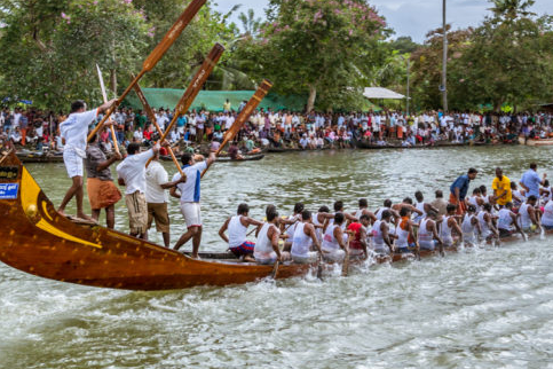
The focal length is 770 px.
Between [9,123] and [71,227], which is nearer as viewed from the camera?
[71,227]

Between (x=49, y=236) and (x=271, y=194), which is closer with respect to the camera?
(x=49, y=236)

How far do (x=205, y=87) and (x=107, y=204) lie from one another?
3271 cm

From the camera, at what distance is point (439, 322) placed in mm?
10570

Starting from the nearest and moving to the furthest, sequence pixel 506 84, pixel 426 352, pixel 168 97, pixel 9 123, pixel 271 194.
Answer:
pixel 426 352, pixel 271 194, pixel 9 123, pixel 168 97, pixel 506 84

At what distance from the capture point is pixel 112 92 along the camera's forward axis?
31.5 m

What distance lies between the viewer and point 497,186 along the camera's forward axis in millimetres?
17696

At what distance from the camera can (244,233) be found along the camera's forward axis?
12438 millimetres

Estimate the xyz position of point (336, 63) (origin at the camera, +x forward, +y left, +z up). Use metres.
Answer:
(41.27, -3.26, 6.60)

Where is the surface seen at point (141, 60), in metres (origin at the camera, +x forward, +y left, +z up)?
(34.34, 5.99, 5.57)

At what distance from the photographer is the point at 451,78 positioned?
179 ft

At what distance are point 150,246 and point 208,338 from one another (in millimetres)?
1584

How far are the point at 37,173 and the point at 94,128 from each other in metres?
16.2

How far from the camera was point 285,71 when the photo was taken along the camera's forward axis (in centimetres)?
4209

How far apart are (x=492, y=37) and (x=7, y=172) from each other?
47635 millimetres

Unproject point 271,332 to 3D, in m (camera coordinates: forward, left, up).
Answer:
(10.05, 0.04, -1.88)

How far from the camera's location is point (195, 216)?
40.1ft

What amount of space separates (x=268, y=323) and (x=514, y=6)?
5425 cm

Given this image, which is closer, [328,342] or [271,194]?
[328,342]

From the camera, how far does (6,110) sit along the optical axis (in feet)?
107

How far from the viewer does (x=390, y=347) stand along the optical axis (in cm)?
960

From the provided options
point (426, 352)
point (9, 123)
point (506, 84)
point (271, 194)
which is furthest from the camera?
point (506, 84)

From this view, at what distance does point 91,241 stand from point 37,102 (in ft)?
77.2
